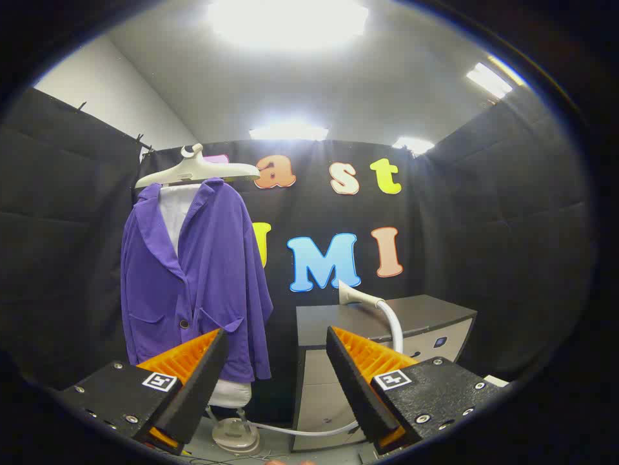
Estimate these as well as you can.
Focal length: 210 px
### What's the length of the vector from the point at x=212, y=94 to the point at x=432, y=330, in centimetres?
329.1 cm

### I'm wondering how far the point at x=193, y=155 is from the counter @ x=412, y=316. Report lengths in centimetres.
79.6 cm

### Please report the distance between the lens and the point at x=432, y=330. Report lengths in centimetres.
40.3 cm

### Depth estimate for the counter @ x=412, y=316, please. Report lengths in centimetres.
50.3 cm

### Quick one: the point at x=355, y=297 or the point at x=123, y=121, which is farther out from the camera?
The point at x=123, y=121

